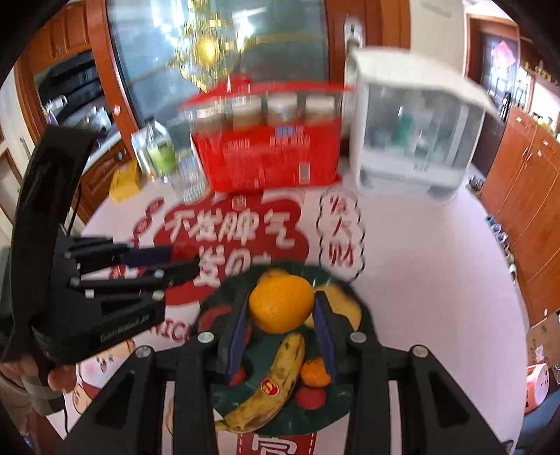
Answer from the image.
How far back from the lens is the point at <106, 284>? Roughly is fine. 9cm, roughly.
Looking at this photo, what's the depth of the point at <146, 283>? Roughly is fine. That's 12cm.
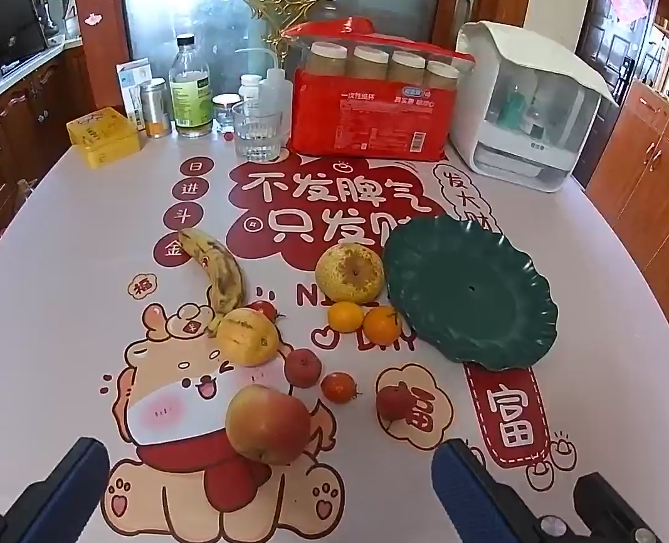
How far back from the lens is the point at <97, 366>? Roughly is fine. 32cm, roughly.
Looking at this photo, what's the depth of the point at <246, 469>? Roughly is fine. That's 28cm.
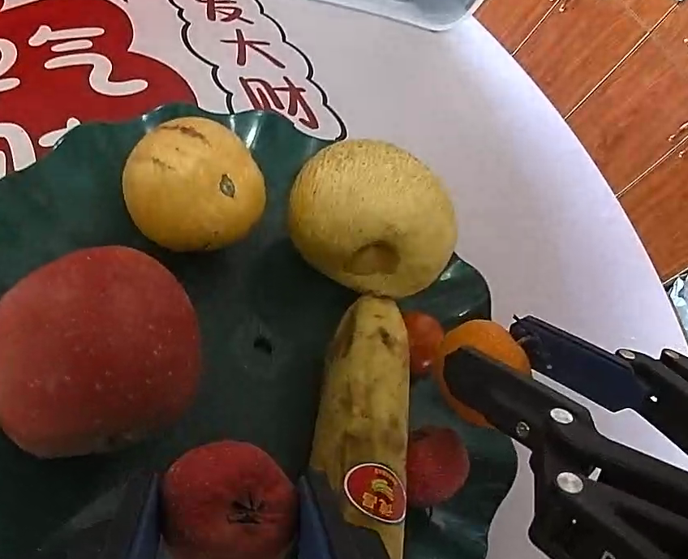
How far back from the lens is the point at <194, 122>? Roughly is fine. 17cm, roughly.
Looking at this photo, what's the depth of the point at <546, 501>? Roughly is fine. That's 10cm.
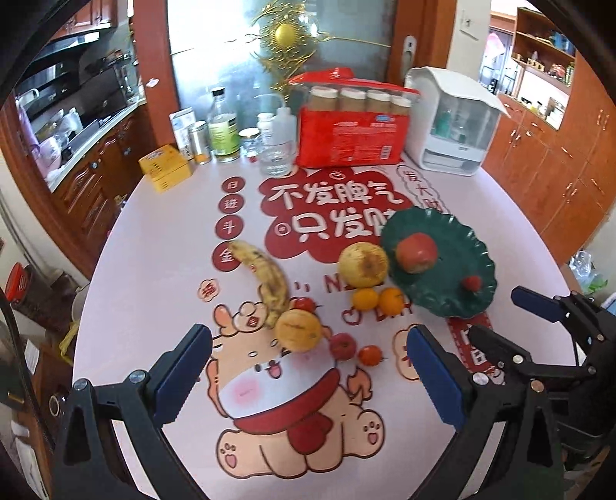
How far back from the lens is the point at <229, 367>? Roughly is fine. 27cm, roughly.
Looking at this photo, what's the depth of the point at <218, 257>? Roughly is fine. That's 37cm.
